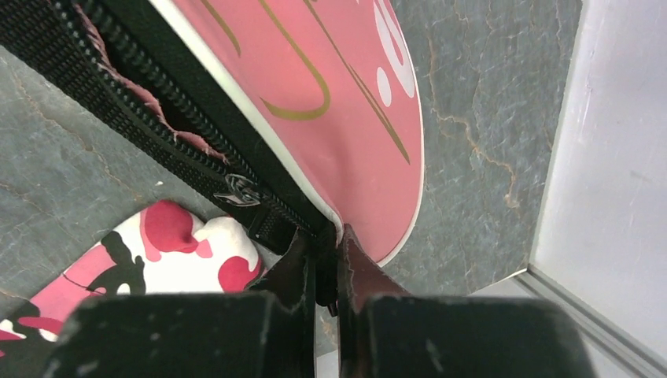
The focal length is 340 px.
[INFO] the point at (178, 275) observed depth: 29.0cm.
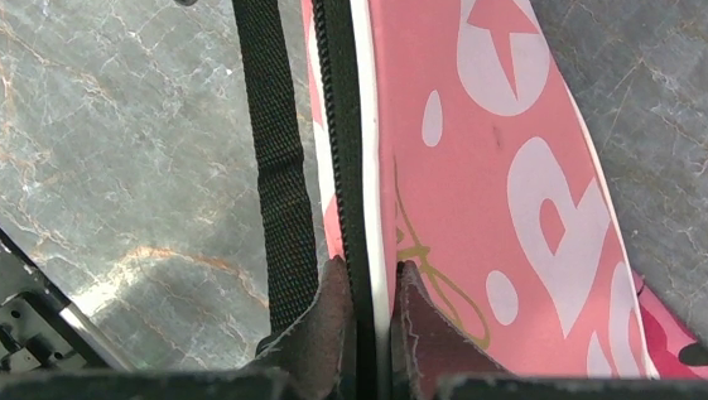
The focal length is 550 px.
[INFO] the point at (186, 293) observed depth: 37.2cm.
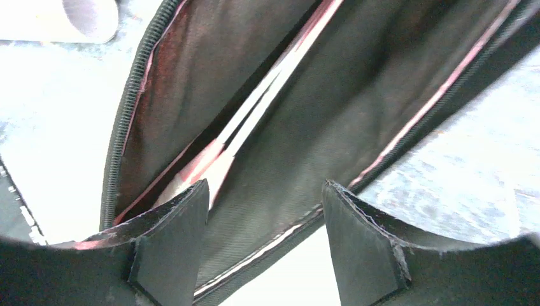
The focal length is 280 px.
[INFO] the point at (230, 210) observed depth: 26.6cm.
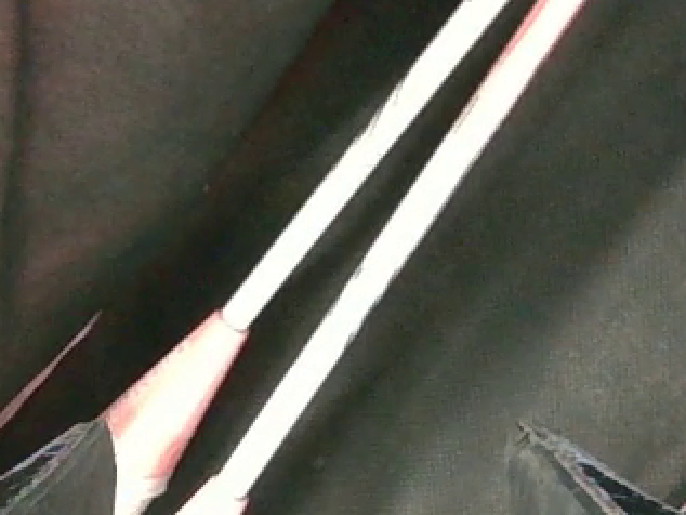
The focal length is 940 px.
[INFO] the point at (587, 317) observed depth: 22.9cm.
